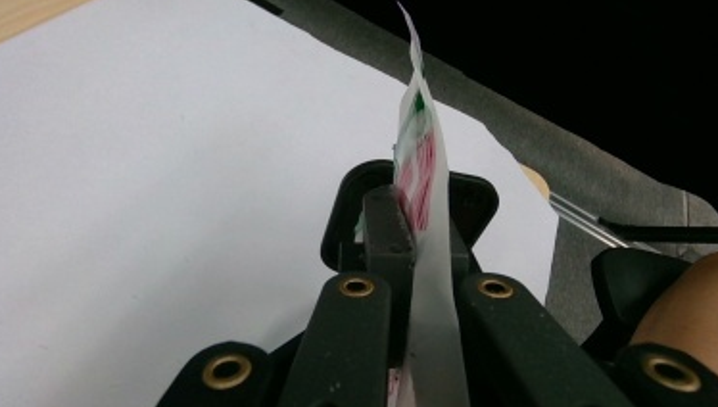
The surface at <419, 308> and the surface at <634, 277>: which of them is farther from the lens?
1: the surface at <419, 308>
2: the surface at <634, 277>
2
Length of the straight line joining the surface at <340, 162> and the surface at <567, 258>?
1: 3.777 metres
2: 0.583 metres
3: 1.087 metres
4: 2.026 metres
3
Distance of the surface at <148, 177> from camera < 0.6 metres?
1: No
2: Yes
2
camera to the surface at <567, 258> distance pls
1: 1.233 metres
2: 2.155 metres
1
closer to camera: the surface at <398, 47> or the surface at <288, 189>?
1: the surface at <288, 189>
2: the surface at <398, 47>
1
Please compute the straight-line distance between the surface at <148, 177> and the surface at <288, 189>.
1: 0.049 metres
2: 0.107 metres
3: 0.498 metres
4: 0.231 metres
2
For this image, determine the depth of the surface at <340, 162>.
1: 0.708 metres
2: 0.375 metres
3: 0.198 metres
2
